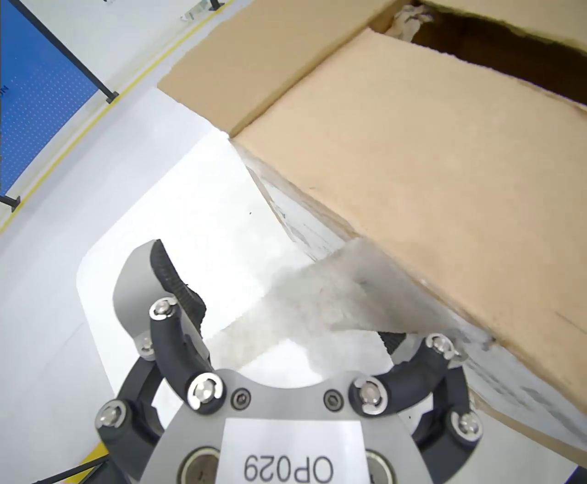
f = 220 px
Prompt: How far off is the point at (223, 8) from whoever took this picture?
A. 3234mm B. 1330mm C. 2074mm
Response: C

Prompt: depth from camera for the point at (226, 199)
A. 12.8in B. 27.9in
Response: A

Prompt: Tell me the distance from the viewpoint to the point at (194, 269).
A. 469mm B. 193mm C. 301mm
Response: C

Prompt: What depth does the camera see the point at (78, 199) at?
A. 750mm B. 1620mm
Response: B

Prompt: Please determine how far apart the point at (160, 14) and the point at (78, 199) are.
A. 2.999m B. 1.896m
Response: B

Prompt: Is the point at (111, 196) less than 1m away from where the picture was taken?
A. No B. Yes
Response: A

